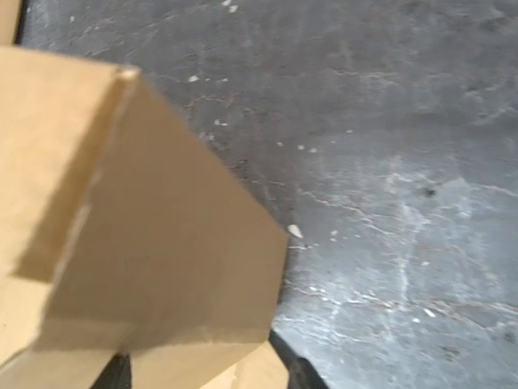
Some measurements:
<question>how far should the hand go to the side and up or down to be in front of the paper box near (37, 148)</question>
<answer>Left by 3.6 cm, up by 5.6 cm</answer>
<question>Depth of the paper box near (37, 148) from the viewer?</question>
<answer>7.9 cm</answer>
